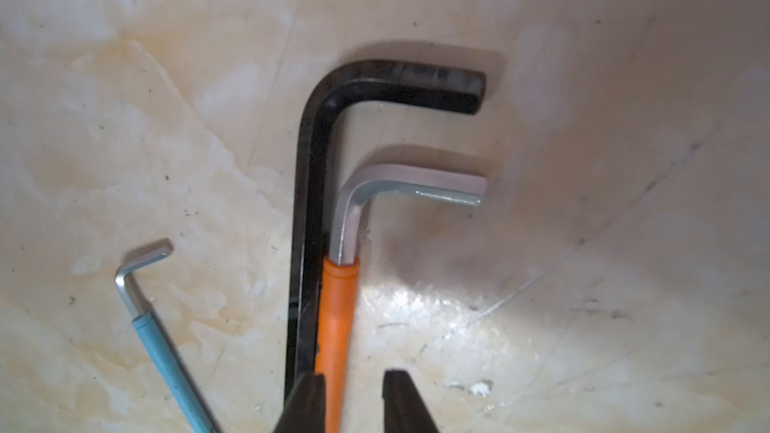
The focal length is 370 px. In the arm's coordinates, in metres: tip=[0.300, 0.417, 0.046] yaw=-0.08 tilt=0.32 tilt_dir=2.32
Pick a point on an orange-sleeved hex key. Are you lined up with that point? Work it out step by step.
Orange-sleeved hex key: at (339, 318)
Where the gripper would land: (369, 330)
Error right in the picture ≈ -0.009 m
Error up in the picture ≈ 0.007 m
Picture right, in the arm's axes = (cos(yaw), sin(yaw)) = (cos(-0.08), sin(-0.08)) = (0.997, -0.080)
Picture up, in the arm's axes = (-sin(yaw), cos(yaw)) = (0.080, 0.997)
Move = error right × picture right + error up × picture up = -0.009 × (0.997, -0.080) + 0.007 × (0.080, 0.997) = (-0.008, 0.008) m
Target = tip + move = (0.300, 0.417) + (-0.008, 0.008) = (0.292, 0.425) m
Distance to move = √((-0.008)² + 0.008²) = 0.011 m
Lined up (within 0.02 m)? 0.011 < 0.02, so yes
